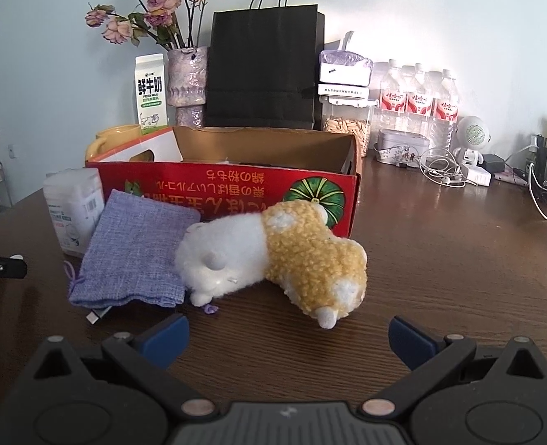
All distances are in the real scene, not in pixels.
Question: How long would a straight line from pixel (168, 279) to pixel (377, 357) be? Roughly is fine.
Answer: 15 cm

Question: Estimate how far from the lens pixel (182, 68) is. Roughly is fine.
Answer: 64 cm

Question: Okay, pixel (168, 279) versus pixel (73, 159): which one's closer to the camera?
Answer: pixel (168, 279)

